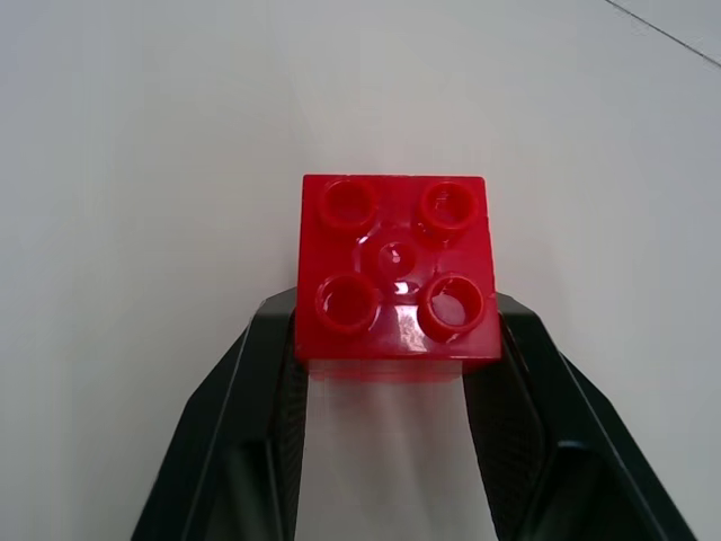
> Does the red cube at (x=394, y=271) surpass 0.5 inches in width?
Yes.
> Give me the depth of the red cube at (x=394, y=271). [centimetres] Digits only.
7.2
